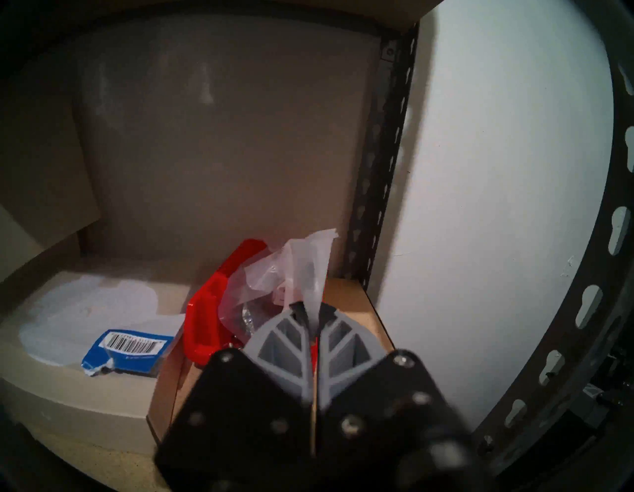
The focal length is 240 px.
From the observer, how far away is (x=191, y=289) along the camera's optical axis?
0.789 ft

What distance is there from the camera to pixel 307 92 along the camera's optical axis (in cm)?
30.6

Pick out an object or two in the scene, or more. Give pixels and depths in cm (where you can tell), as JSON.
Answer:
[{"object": "bin", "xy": [202, 319], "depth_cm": 18.5}, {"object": "small clear plastic bag", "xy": [308, 261]}, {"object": "blue barcode label", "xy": [128, 347], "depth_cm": 14.7}]

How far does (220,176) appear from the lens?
33.8 cm

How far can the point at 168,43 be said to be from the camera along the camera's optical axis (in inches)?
10.15

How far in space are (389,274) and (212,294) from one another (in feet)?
1.052

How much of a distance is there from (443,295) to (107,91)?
66.7 cm

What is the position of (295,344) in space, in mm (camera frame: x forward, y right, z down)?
(100, -8, 42)

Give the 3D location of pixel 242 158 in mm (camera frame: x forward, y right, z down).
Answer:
(331, -102, -121)

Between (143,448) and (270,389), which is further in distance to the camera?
(143,448)

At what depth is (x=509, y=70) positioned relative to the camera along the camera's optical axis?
30.9 cm

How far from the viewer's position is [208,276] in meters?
0.271

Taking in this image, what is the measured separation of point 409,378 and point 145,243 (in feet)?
1.395

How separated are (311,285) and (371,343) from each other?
1.73 inches

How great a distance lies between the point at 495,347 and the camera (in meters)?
0.555

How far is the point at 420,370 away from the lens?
7.2cm

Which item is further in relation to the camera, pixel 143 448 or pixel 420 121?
pixel 420 121

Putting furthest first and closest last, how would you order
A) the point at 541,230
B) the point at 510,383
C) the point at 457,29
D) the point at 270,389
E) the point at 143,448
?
the point at 510,383 → the point at 541,230 → the point at 457,29 → the point at 143,448 → the point at 270,389
